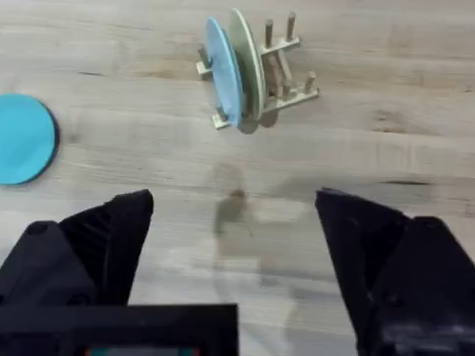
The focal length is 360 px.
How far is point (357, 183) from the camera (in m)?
0.425
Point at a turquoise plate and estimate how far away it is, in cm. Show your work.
Location: (10, 138)
Endpoints: (12, 93), (12, 185)
Span in the image = 185 − 93 = 92 px
Physical span ≈ 11.7 cm
Distance = focal length × physical span / span in the image = 360 × 11.7 / 92 = 45.8 cm
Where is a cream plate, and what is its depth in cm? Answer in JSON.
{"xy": [243, 59], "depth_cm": 34.3}
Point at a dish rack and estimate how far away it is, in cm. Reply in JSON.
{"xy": [287, 68], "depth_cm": 43.3}
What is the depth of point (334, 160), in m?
0.429
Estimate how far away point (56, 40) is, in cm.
46.6
